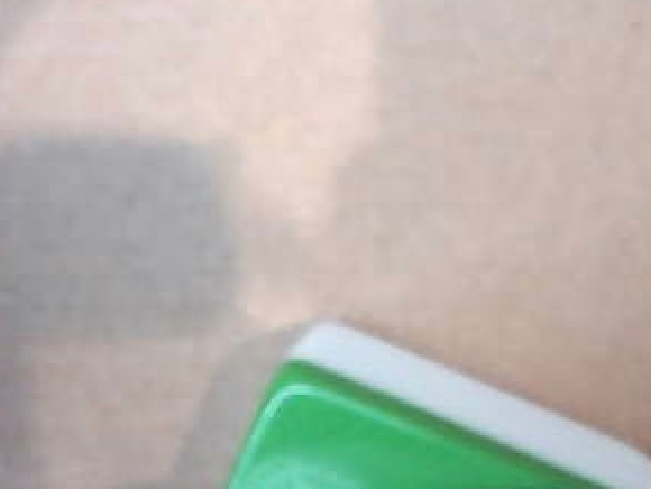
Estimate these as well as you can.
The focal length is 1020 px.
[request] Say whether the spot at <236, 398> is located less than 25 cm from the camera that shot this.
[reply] yes
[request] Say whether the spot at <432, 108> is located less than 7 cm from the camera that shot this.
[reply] no
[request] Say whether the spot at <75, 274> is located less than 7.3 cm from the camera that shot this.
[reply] no
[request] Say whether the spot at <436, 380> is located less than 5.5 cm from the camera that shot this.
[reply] no
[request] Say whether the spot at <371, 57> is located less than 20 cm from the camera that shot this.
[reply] yes
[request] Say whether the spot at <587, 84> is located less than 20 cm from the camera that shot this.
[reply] yes
